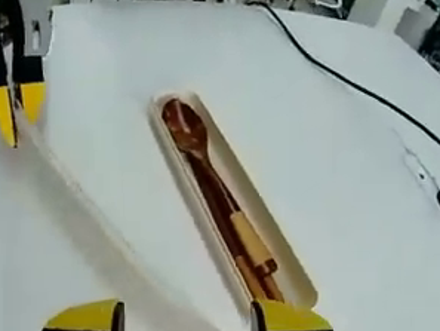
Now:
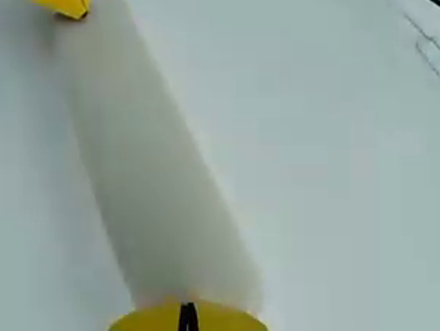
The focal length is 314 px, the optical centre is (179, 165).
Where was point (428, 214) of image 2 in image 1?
[404, 267]
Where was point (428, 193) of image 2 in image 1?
[404, 254]
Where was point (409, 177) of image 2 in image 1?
[391, 242]
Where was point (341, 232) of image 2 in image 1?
[351, 271]
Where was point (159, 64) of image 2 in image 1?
[235, 148]
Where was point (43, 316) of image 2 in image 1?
[153, 315]
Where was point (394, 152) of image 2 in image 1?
[382, 226]
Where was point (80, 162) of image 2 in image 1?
[185, 205]
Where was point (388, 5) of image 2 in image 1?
[381, 126]
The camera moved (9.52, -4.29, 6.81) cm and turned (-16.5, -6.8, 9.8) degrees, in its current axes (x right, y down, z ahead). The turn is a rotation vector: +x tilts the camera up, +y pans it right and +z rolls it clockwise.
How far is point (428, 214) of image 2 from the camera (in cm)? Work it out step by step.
Match in image 1: (404, 267)
Lens distortion: too large to triangulate
Depth ~ 16.6 cm
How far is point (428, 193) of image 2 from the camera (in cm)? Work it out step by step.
Match in image 1: (404, 254)
Lens distortion: too large to triangulate
Depth ~ 17.2 cm
